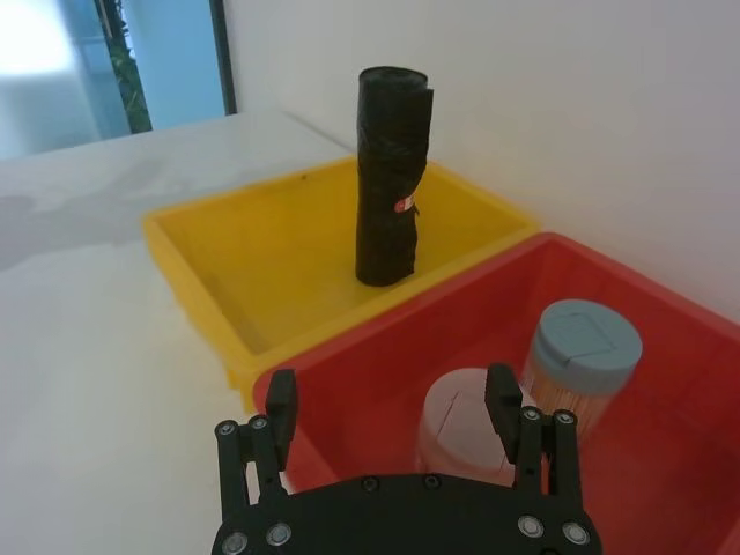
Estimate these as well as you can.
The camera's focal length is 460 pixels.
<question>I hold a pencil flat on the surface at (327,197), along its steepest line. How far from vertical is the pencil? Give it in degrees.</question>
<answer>5</answer>
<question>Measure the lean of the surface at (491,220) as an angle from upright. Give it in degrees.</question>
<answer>11</answer>
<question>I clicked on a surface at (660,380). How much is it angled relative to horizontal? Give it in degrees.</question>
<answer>87</answer>
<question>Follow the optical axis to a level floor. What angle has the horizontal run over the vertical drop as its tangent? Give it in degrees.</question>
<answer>51</answer>
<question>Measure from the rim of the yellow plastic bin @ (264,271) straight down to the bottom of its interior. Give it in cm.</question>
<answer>7</answer>
